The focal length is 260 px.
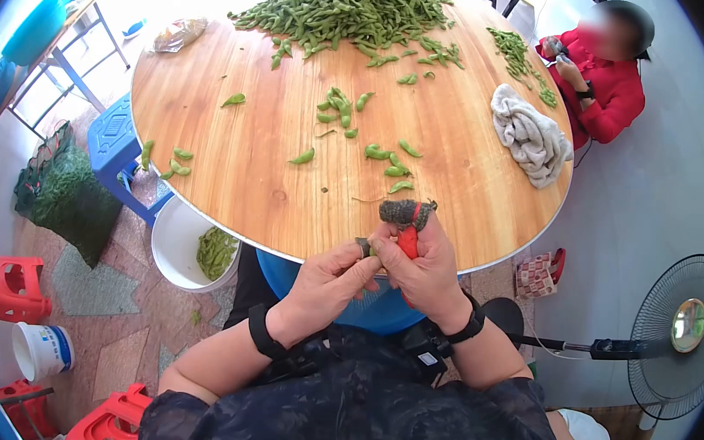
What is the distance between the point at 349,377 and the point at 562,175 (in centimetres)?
59.7

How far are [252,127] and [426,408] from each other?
1.381 ft

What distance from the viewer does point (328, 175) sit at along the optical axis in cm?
35.5

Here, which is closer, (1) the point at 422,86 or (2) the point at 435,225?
(2) the point at 435,225

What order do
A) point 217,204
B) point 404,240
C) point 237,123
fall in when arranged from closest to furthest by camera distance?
point 404,240 → point 217,204 → point 237,123

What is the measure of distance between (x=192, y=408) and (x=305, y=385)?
0.413ft

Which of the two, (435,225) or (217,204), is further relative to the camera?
(217,204)

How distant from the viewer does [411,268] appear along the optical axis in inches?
9.47

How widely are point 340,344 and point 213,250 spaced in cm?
84.0

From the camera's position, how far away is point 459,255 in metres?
0.357

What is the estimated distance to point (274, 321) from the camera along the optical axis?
248 mm

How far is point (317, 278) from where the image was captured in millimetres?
251

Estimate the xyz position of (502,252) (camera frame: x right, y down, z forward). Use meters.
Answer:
(0.244, 0.050, 0.376)

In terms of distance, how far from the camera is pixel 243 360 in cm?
24.0

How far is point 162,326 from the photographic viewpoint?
867 mm

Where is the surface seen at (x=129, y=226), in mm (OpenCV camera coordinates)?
(-1056, 25, 929)

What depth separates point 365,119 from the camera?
390 millimetres

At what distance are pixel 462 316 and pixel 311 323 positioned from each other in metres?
0.160

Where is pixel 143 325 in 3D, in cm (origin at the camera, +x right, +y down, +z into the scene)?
(-94.6, 47.4, 84.9)

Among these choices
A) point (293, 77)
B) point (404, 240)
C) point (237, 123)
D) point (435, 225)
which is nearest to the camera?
point (435, 225)

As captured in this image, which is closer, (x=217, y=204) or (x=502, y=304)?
(x=217, y=204)

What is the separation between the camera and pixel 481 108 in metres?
0.446

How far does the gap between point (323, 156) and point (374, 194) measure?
0.294 ft
